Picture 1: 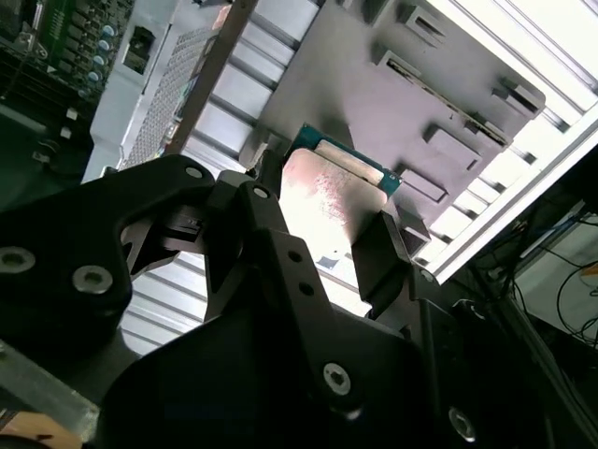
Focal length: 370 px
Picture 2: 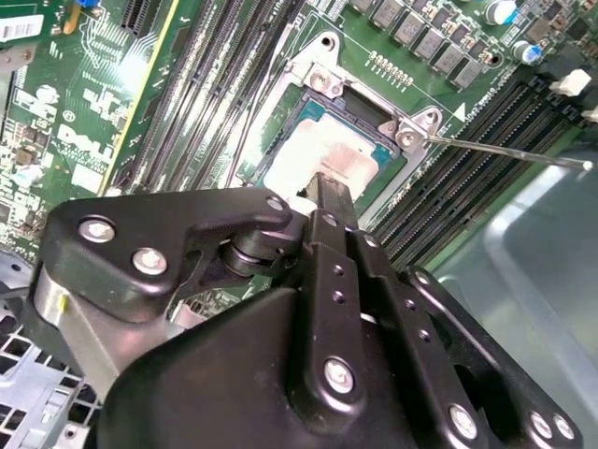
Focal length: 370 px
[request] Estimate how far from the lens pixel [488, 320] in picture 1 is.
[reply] roughly 11.1 cm
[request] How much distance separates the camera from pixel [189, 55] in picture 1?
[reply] roughly 23.8 cm
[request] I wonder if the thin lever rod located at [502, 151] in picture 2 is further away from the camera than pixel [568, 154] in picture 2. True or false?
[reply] false
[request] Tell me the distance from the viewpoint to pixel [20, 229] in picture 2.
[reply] roughly 20.3 cm
